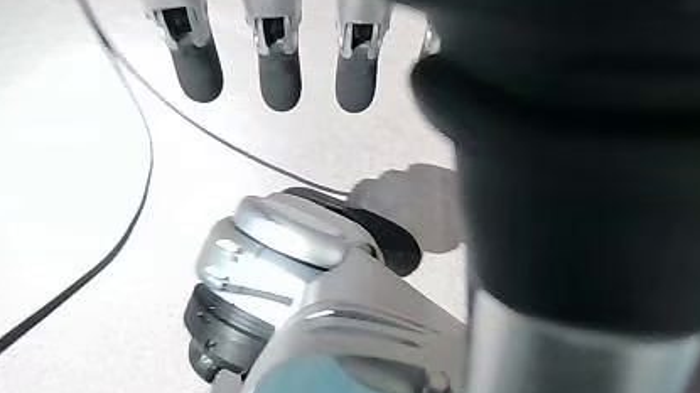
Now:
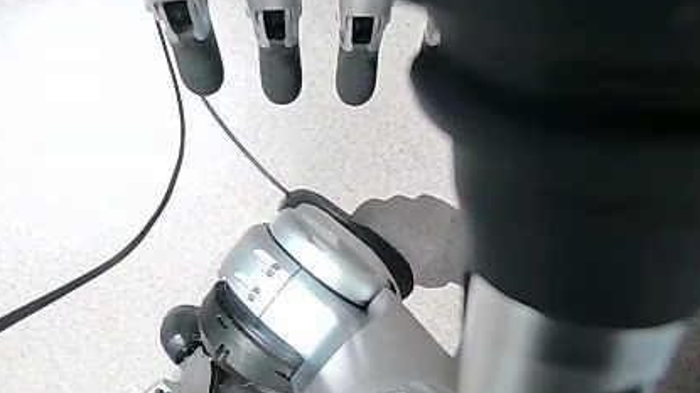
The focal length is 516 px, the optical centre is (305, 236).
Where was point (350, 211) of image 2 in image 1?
[346, 198]
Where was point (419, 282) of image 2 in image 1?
[424, 250]
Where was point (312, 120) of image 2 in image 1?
[284, 118]
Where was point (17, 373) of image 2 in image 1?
out of view
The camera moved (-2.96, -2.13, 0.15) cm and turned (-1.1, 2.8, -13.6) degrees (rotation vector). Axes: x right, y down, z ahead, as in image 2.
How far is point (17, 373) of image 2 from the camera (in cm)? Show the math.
Match in image 1: out of view, so can't triangulate
Depth: about 70.7 cm
